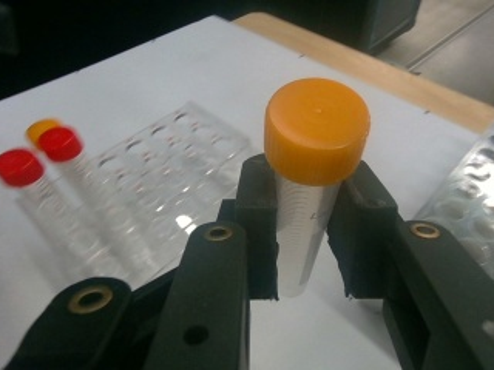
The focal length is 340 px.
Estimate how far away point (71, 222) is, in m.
0.221
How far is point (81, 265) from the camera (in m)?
0.203
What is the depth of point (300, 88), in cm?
6.4
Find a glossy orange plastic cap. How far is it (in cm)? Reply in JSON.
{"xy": [317, 124], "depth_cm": 5.9}
